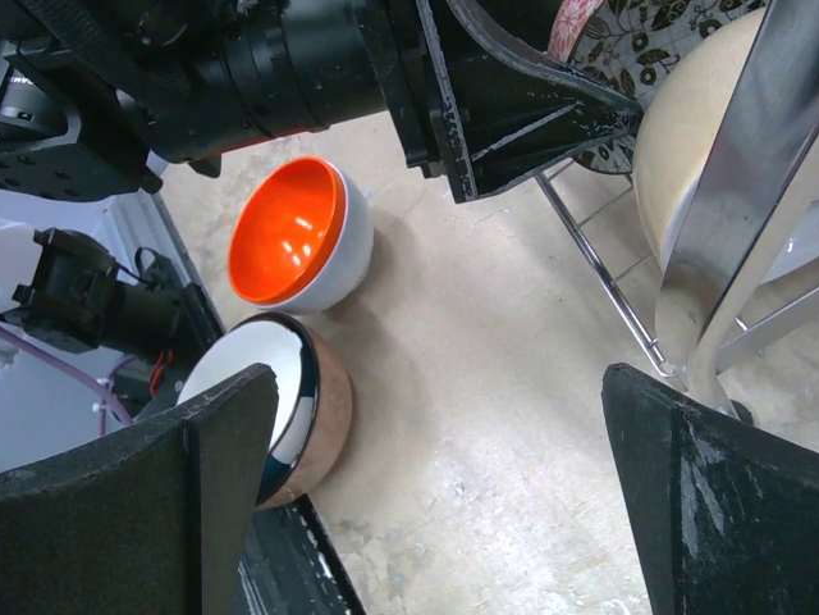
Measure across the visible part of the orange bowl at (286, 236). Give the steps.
Physical size ~ 11.2 cm
Edges: (246, 298), (328, 162)
Apparent size = sqrt((328 - 246)**2 + (298 - 162)**2) = 159 px
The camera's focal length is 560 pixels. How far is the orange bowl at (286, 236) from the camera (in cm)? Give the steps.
Depth = focal length * physical size / apparent size = 560 * 11.2 / 159 = 39.4 cm
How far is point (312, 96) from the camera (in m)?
0.216
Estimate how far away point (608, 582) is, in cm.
27.2
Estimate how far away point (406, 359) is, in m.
0.385
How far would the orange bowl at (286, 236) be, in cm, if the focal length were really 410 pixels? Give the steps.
Depth = focal length * physical size / apparent size = 410 * 11.2 / 159 = 28.9 cm
